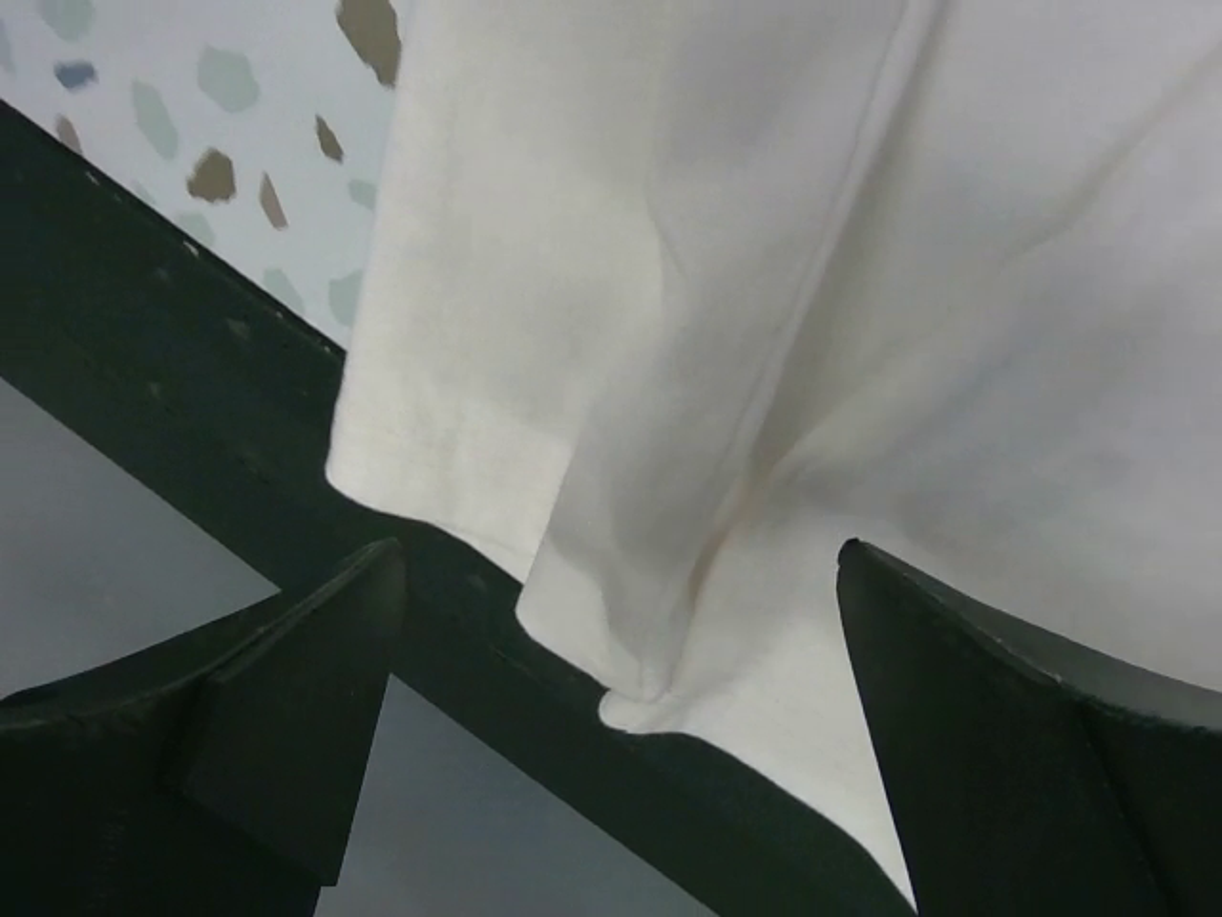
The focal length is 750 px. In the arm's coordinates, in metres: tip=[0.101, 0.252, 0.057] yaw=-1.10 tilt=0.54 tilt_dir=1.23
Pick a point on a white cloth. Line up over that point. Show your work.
White cloth: pixel (745, 287)
Spot straight below the gripper: (673, 486)
Offset right in the picture ≈ 0.013 m
Offset up in the picture ≈ 0.047 m
Picture right, in the arm's axes = (cos(yaw), sin(yaw)) = (cos(-1.10), sin(-1.10)) = (0.454, -0.891)
Picture up, in the arm's axes = (-sin(yaw), cos(yaw)) = (0.891, 0.454)
Move = offset right · picture right + offset up · picture up = 0.013 · (0.454, -0.891) + 0.047 · (0.891, 0.454) = (0.048, 0.010) m
New position = tip + move = (0.101, 0.252) + (0.048, 0.010) = (0.149, 0.262) m
Length of the move = √(0.048² + 0.010²) = 0.049 m
Lined up before moving (within 0.02 m)? 0.049 ≥ 0.02, so no
